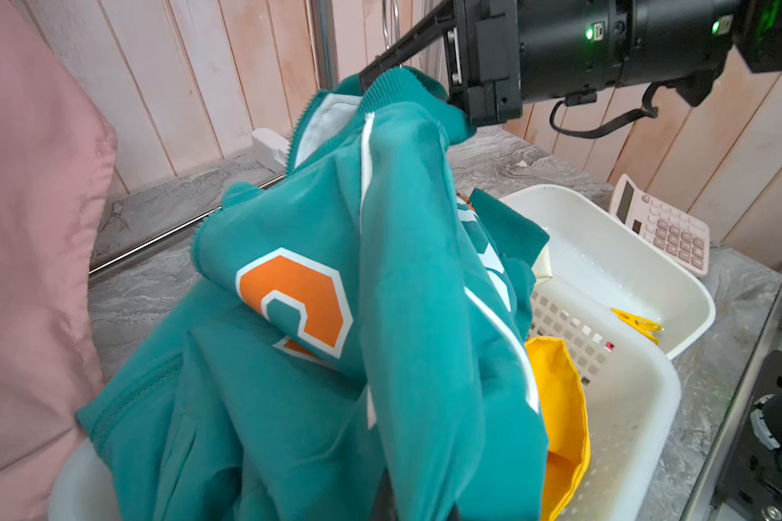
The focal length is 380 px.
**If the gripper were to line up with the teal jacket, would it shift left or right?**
left

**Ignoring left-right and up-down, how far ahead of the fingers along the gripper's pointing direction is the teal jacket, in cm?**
4.9

